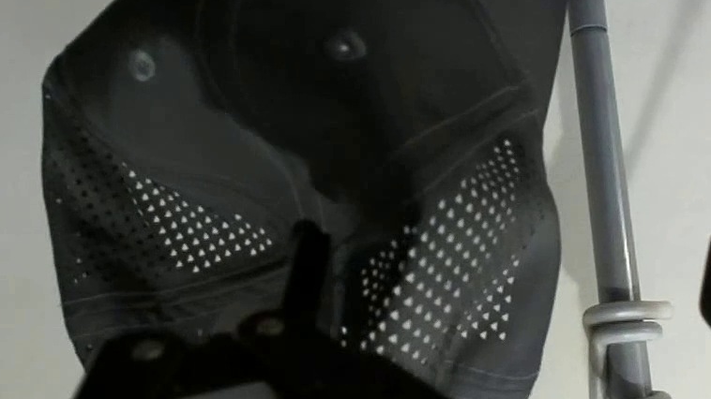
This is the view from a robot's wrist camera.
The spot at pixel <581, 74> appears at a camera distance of 52.8 cm.
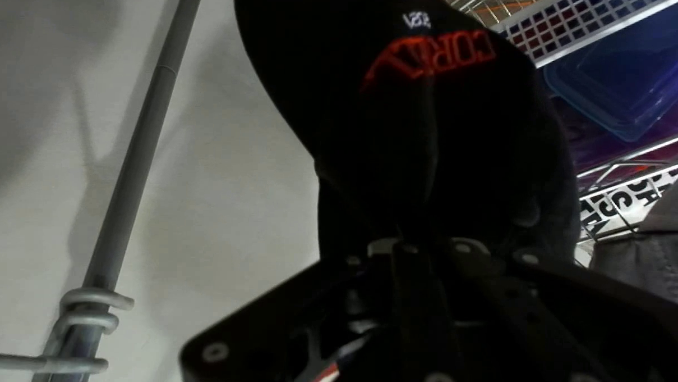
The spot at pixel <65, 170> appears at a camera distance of 56.2 cm.
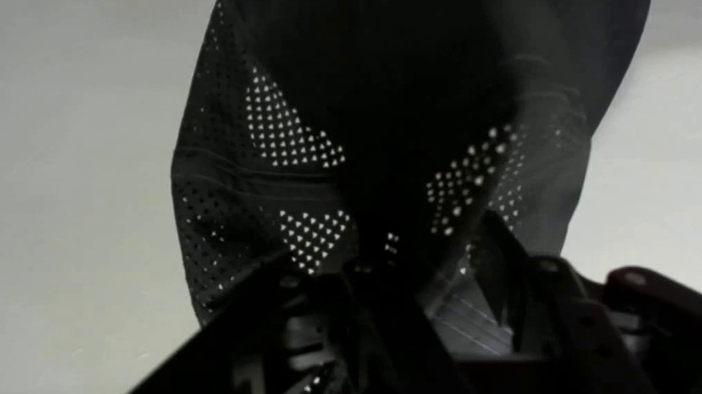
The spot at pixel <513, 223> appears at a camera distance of 16.0 cm.
